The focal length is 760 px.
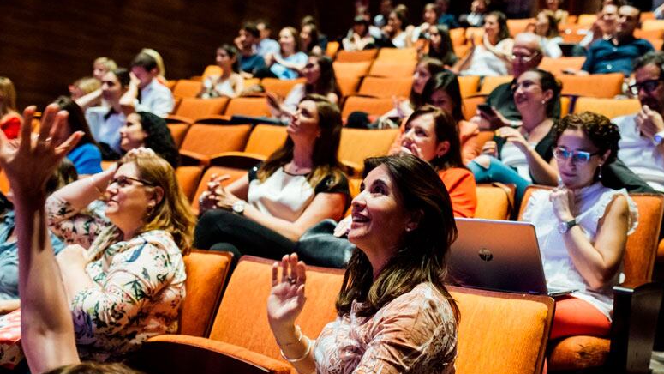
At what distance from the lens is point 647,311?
1.41 metres

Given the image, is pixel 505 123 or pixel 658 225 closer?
pixel 658 225

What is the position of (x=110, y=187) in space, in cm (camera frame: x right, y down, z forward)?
(-48, 0, 163)

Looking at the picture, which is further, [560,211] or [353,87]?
[353,87]

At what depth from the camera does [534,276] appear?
52.5 inches

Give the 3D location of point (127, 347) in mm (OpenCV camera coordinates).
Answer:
(-386, 303, 1426)

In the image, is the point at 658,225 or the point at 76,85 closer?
the point at 658,225

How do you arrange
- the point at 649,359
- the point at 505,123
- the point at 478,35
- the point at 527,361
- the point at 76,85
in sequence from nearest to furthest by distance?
the point at 527,361, the point at 649,359, the point at 505,123, the point at 76,85, the point at 478,35

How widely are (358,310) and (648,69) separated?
4.77 feet

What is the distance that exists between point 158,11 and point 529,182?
13.0ft

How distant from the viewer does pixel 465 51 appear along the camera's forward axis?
4926mm

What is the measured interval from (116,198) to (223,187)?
0.70 metres

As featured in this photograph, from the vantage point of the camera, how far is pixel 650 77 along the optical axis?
2.13 metres

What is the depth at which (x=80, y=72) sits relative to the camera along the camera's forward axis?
487cm

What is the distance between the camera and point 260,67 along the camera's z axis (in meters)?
5.17

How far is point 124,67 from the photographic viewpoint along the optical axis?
5174 millimetres

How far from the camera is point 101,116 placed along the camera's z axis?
11.4 feet

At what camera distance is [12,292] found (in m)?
1.74

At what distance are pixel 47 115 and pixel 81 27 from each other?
14.4 ft

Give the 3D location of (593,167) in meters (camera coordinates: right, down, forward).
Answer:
(0.57, -0.04, 1.65)

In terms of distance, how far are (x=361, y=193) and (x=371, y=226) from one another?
0.06 metres

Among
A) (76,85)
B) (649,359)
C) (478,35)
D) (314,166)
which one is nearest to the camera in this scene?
(649,359)

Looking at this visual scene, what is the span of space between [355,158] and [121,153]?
3.29 feet
